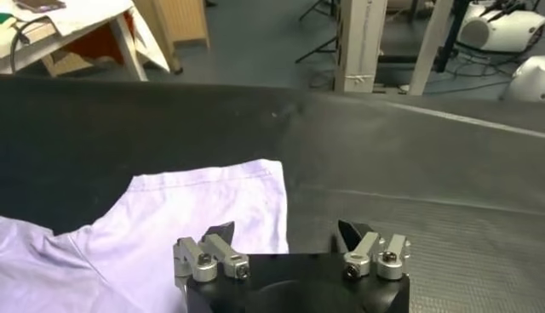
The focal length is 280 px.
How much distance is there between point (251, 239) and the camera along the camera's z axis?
249 millimetres

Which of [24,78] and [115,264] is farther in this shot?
[24,78]

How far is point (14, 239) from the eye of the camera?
0.800 feet

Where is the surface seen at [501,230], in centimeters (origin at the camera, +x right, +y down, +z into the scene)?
(18.7, 5.8, 22.9)

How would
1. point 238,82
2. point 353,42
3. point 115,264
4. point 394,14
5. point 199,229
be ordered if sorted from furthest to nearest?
point 394,14
point 238,82
point 353,42
point 199,229
point 115,264

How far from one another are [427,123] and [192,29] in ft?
7.81

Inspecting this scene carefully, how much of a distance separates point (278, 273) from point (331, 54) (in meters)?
2.35

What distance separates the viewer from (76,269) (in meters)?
0.22

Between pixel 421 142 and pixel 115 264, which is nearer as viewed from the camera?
pixel 115 264

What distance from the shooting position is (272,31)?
270.1 cm

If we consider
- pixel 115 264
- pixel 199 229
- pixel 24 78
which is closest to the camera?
pixel 115 264

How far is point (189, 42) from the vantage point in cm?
260.6

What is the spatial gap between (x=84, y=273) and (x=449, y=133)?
14.97 inches

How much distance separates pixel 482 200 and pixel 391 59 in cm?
204.6

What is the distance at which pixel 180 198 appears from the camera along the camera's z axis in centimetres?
26.8

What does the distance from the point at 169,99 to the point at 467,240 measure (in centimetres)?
38.4

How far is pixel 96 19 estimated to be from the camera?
2.672 feet

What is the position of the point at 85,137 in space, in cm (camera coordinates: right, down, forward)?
(-23.7, -3.0, 34.9)

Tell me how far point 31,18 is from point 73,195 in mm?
736

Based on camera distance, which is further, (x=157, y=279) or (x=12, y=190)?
(x=12, y=190)

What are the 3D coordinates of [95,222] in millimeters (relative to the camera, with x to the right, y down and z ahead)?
(-162, 56, 252)

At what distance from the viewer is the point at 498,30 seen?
1989 millimetres

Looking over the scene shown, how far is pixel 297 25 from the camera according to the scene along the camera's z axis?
279.5 cm
